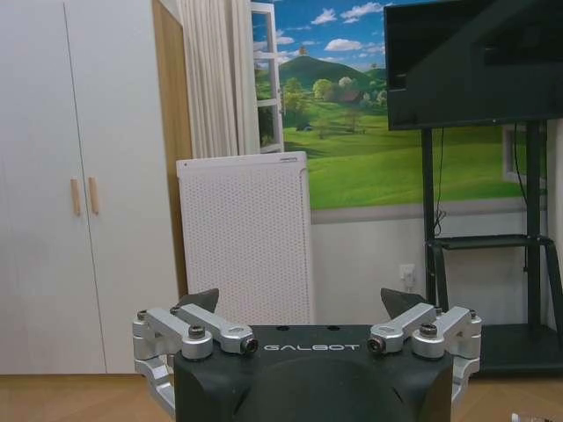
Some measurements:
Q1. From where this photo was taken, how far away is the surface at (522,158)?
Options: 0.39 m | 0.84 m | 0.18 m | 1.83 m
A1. 1.83 m

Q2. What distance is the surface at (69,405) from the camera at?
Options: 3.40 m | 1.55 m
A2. 1.55 m

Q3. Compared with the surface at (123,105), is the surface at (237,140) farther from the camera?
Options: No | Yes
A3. Yes

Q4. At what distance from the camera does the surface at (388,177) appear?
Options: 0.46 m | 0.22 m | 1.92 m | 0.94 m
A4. 1.92 m

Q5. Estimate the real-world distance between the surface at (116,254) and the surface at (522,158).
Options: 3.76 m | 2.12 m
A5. 2.12 m

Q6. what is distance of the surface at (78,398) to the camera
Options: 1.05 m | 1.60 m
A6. 1.60 m

